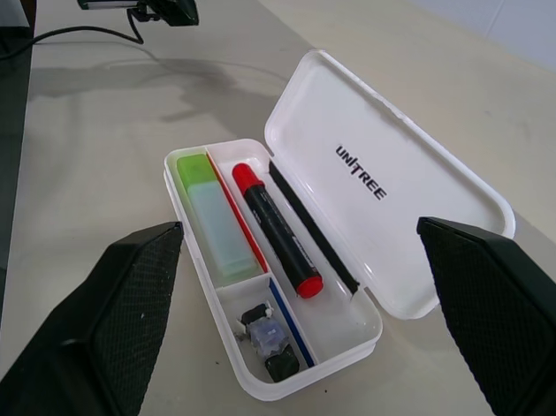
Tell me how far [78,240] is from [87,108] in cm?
17.7

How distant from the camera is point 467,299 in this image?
0.079 meters

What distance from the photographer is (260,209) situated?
26.7cm

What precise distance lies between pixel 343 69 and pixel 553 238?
23.6cm

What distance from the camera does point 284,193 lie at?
29.5cm

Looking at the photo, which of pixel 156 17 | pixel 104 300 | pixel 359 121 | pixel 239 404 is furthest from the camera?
pixel 156 17

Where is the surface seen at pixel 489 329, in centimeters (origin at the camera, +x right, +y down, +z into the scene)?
(4.3, 2.5, 7.1)

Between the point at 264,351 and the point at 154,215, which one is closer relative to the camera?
the point at 264,351

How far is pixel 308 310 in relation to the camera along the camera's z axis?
0.223 meters

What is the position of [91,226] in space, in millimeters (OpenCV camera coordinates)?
(-136, 14, 252)

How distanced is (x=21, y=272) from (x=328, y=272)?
7.85 inches

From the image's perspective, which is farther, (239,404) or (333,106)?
(333,106)

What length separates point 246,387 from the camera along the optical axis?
18.0 centimetres

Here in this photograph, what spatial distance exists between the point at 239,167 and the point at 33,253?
0.536 feet

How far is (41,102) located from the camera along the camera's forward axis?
0.349m

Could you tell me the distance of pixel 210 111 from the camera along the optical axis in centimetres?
37.5

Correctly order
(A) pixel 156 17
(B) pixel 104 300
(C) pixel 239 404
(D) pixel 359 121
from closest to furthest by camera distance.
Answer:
(B) pixel 104 300 < (C) pixel 239 404 < (D) pixel 359 121 < (A) pixel 156 17

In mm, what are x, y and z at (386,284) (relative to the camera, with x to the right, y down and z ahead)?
(72, 51, 232)

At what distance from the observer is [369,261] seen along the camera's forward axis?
24.6 centimetres

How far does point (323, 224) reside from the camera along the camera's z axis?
0.266m

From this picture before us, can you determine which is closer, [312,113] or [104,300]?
[104,300]

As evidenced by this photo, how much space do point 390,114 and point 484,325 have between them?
0.617ft

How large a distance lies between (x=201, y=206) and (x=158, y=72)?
238 mm
